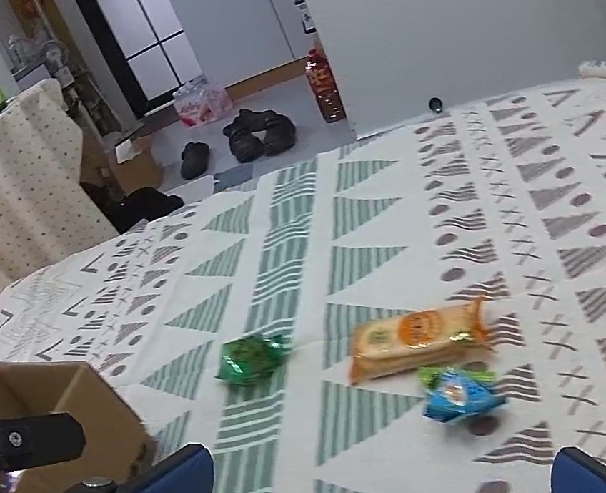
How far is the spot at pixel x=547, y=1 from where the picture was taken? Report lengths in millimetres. 1334 mm
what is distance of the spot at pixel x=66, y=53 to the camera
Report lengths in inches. 118 in
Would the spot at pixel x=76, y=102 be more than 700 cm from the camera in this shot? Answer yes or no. no
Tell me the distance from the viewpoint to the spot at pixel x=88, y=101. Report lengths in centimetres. 318 cm
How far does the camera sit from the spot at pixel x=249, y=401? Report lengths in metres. 0.39 m
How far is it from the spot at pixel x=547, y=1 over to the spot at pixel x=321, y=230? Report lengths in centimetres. 127 cm
